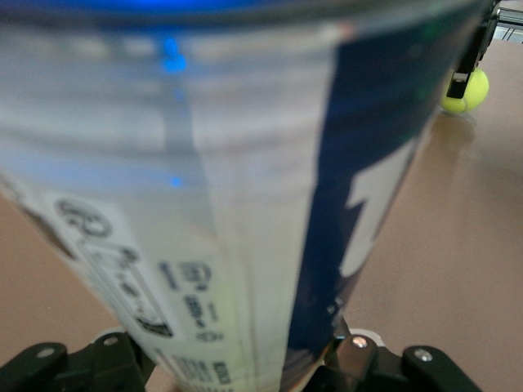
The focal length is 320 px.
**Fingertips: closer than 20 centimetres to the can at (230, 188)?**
yep

